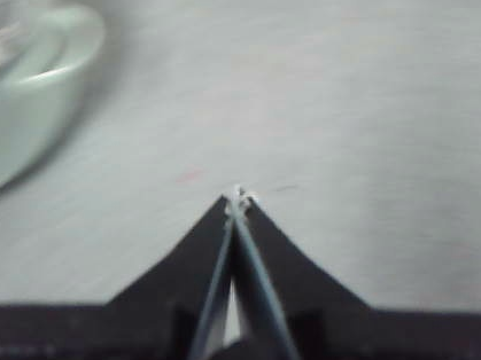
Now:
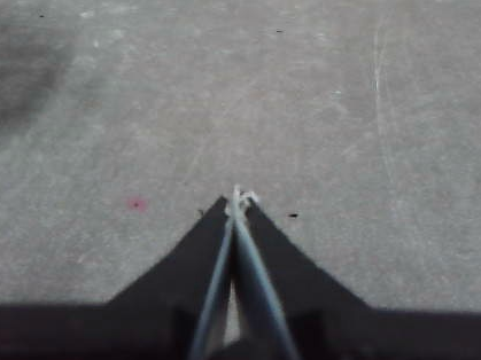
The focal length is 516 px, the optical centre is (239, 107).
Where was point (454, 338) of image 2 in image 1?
on the gripper
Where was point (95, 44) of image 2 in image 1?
[159, 6]
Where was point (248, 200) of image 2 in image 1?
on the gripper
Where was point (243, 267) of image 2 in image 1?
on the gripper
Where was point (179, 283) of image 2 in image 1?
on the gripper
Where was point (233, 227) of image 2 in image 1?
on the gripper
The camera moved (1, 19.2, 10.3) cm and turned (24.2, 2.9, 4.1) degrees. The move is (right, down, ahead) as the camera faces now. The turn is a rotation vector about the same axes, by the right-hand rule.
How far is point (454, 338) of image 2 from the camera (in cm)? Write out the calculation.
Match in image 1: it moves with the camera, so can't triangulate
Depth by eye ~ 5.5 cm
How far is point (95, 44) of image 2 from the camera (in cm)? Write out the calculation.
Match in image 1: (159, 6)
Lens distortion: small
Corrected for the turn = (159, 6) rotated by (-24.2, -2.9, -4.1) degrees = (132, 234)
Shift in y = 234 - 44 = 190 px
Pixels from centre = 234 - 107 = 127 px
Depth = (focal length * move down - pixels from centre * move ahead) / shift = (516 * 19.2 - 127 * 10.3) / 190 = (9907.2 - 1308.1) / 190 = 8599.1 / 190 = 45.3 cm
